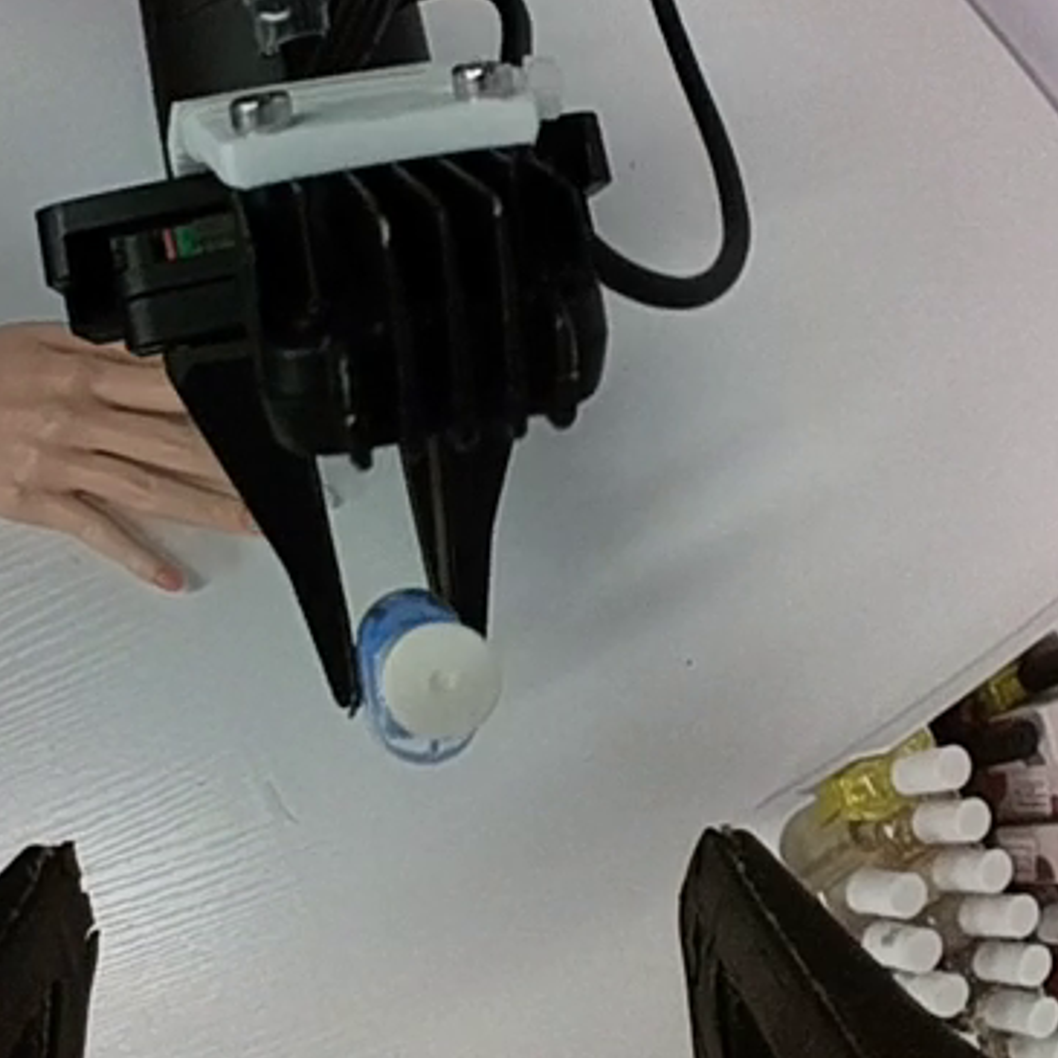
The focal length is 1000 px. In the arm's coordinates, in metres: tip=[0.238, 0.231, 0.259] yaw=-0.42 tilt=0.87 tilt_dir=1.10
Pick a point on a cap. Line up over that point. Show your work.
Cap: at (1004, 963)
Where the gripper would land: (345, 831)
Error right in the image ≈ 0.229 m
Error up in the image ≈ -0.072 m
Image right, in the arm's axes = (cos(yaw), sin(yaw)) = (cos(-0.42), sin(-0.42)) = (0.913, -0.408)
Image up, in the arm's axes = (-sin(yaw), cos(yaw)) = (0.408, 0.913)
Move = error right · image right + error up · image up = 0.229 · (0.913, -0.408) + (-0.072) · (0.408, 0.913) = (0.180, -0.159) m
Target = tip + move = (0.238, 0.231) + (0.180, -0.159) = (0.418, 0.072) m
Length of the move = √(0.180² + (-0.159)²) = 0.240 m
Already lined up (within 0.02 m)? 0.240 ≥ 0.02, so no
